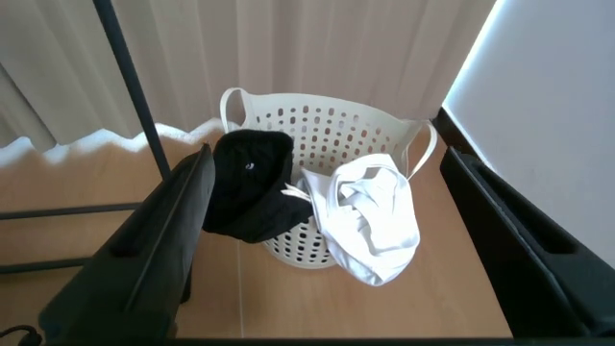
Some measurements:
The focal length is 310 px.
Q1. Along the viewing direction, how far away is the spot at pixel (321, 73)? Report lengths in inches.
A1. About 41.8 inches

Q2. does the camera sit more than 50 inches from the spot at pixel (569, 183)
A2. No

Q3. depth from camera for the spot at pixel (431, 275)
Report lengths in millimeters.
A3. About 871 millimeters

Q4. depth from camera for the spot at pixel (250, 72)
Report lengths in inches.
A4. About 39.9 inches

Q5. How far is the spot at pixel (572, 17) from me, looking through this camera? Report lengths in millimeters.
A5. About 761 millimeters

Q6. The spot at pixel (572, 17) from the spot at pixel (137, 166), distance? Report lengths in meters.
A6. About 1.294 meters

